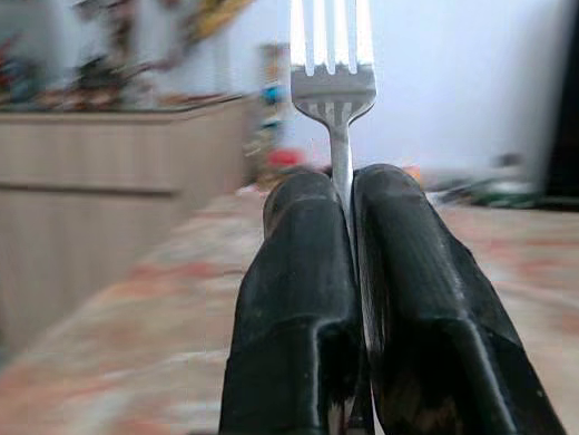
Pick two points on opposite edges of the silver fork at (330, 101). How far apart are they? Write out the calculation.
Actual size ≈ 2.0 cm
Endpoints: (293, 103), (373, 99)
Apparent size = √((373 − 293)² + (103 − 99)²) = 80 px
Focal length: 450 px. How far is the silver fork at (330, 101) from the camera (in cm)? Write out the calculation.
Depth = focal length × actual size / apparent size = 450 × 2.0 / 80 = 11.2 cm
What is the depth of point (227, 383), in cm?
6.4
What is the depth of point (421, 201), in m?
0.080
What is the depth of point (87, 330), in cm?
44.5
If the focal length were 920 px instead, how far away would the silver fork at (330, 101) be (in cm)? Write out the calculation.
Depth = focal length × actual size / apparent size = 920 × 2.0 / 80 = 23.0 cm
